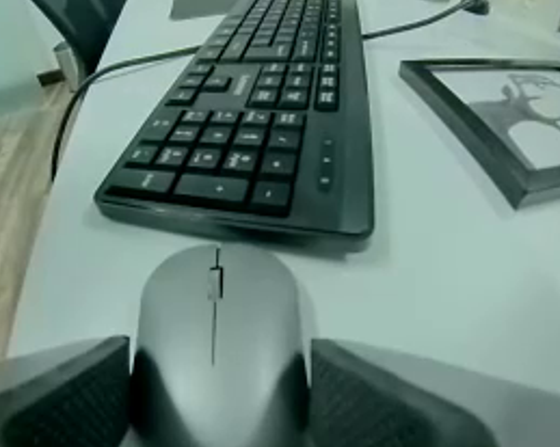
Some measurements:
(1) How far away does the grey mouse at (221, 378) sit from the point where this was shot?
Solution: 9.3 centimetres
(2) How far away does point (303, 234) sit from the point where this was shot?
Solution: 13.8 centimetres
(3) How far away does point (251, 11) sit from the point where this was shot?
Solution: 29.4 centimetres
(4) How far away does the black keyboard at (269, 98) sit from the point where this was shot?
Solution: 19.1 centimetres
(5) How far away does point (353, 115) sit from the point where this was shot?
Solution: 18.3 centimetres
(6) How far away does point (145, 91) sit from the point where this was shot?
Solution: 24.2 centimetres
